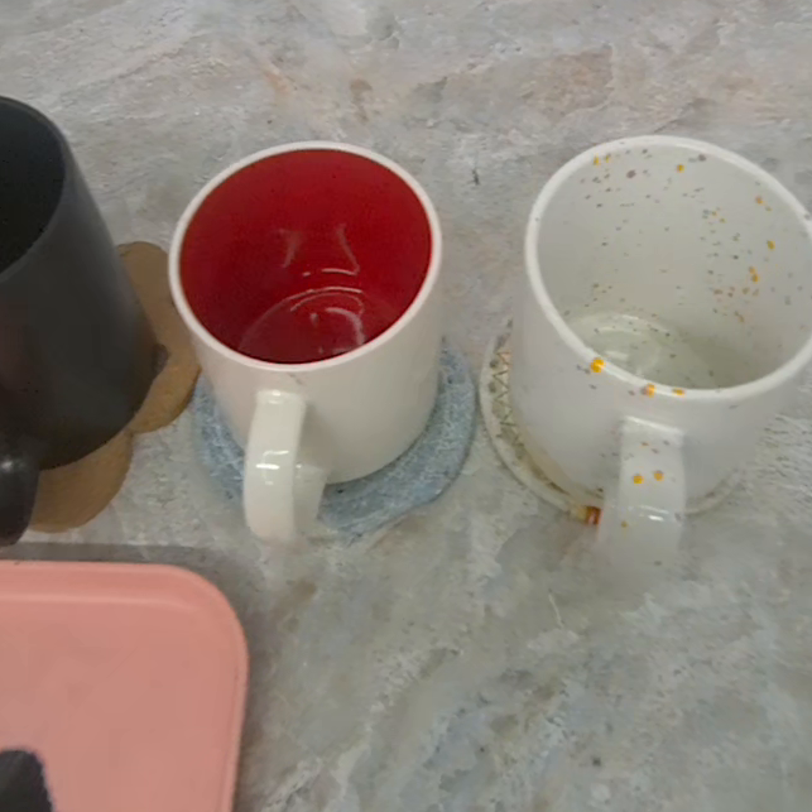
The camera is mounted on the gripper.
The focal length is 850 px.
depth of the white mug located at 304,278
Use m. Approx. 0.33 meters.
